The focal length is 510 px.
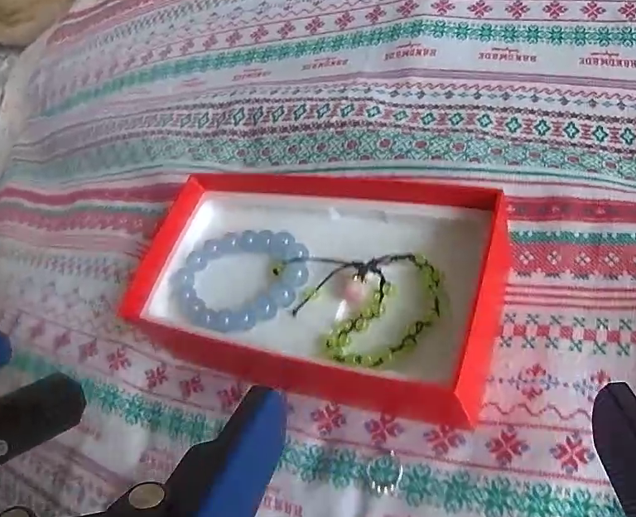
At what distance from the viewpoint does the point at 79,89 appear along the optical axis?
0.543 meters

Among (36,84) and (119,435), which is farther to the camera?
(36,84)

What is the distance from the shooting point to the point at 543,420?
0.633 feet

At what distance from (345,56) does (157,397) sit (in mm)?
276

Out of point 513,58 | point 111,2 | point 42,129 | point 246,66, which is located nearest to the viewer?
point 513,58

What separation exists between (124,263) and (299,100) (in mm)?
164

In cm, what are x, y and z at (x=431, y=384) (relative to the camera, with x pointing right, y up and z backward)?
(3.8, -4.3, -16.9)

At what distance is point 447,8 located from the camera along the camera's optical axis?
346 mm

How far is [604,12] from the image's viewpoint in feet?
0.961

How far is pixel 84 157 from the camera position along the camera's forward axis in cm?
43.5

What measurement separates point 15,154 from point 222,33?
28.9cm

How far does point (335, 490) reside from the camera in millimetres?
212

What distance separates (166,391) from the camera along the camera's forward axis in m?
0.277

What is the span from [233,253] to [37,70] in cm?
60.2

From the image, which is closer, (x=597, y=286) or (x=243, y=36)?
(x=597, y=286)

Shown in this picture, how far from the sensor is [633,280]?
20.6cm

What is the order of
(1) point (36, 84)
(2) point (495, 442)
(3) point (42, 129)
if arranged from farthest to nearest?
(1) point (36, 84) > (3) point (42, 129) > (2) point (495, 442)

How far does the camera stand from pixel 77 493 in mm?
254

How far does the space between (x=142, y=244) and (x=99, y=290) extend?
0.044 metres

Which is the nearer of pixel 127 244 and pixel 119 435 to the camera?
pixel 119 435

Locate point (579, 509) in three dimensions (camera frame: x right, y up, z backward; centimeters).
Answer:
(9.9, -10.3, -16.7)

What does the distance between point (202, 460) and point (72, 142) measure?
0.452m

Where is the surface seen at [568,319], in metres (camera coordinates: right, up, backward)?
(0.114, -0.029, -0.213)
